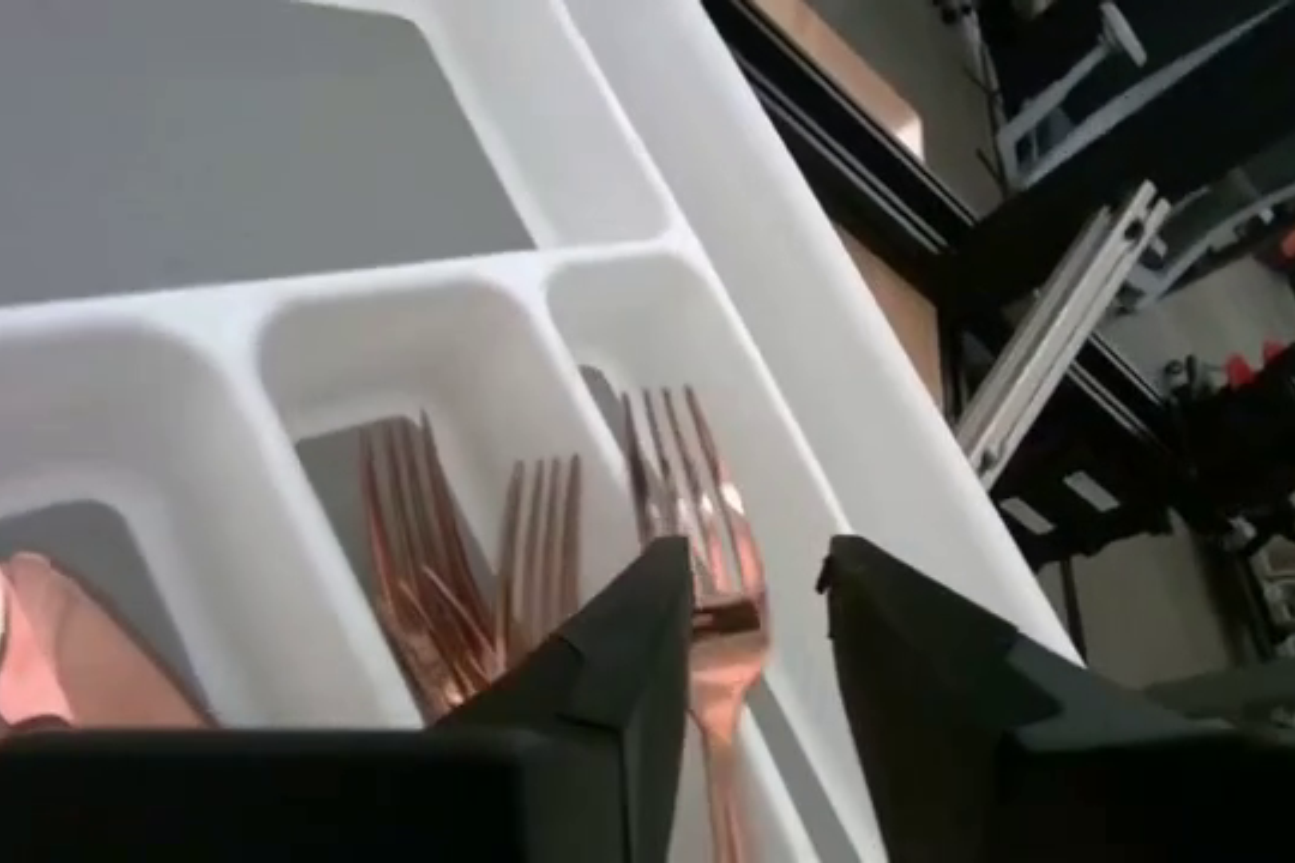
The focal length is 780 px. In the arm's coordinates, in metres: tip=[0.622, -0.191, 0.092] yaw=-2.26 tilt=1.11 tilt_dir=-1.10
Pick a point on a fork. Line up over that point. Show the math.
Fork: pixel (461, 638)
Where the gripper would land: (495, 705)
Gap right in the image ≈ -0.016 m
Gap up in the image ≈ 0.006 m
Image right, in the arm's axes = (cos(yaw), sin(yaw)) = (cos(-2.26), sin(-2.26)) = (-0.636, -0.772)
Image up, in the arm's axes = (-sin(yaw), cos(yaw)) = (0.772, -0.636)
Move = gap right * image right + gap up * image up = -0.016 * (-0.636, -0.772) + 0.006 * (0.772, -0.636) = (0.015, 0.009) m
Goal = tip + move = (0.622, -0.191) + (0.015, 0.009) = (0.637, -0.182) m
Distance to move = sqrt(0.015^2 + 0.009^2) = 0.017 m
Lined up to begin with (within 0.02 m)? 0.017 < 0.02, so yes
